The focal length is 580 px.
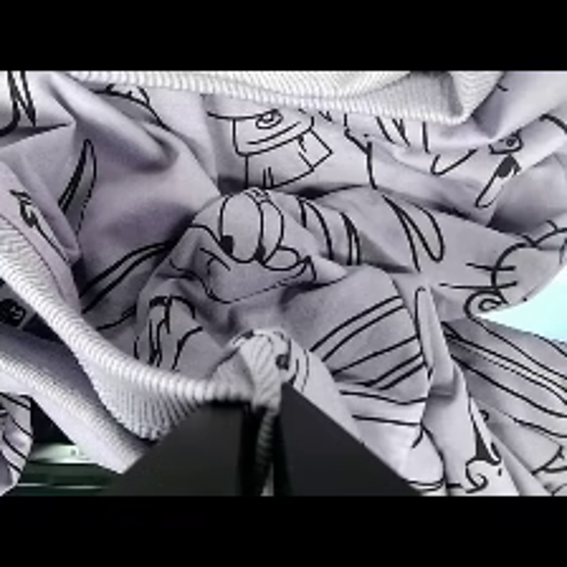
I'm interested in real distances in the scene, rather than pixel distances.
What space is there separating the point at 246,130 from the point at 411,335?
131 mm

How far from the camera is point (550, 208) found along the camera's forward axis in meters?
0.299

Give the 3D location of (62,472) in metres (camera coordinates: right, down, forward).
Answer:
(-0.117, 0.100, 0.369)

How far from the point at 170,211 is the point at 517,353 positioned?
0.195m

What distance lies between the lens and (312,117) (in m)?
0.291

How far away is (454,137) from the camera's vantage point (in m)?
0.270

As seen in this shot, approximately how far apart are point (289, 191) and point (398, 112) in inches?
2.65

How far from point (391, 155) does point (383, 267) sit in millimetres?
56

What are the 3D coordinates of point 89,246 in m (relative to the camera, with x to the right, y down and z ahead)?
(-0.079, -0.034, 0.292)

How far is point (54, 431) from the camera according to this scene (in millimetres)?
360

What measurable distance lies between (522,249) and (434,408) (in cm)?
9.0

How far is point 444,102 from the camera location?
0.264 meters

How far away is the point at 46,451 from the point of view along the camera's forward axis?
0.365m

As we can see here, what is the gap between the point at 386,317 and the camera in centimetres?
27.6

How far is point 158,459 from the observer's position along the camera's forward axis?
133 mm

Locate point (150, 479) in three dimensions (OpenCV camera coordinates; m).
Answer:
(-0.021, 0.036, 0.128)

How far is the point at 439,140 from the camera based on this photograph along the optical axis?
0.886 ft

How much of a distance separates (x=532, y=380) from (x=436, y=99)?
0.152 metres
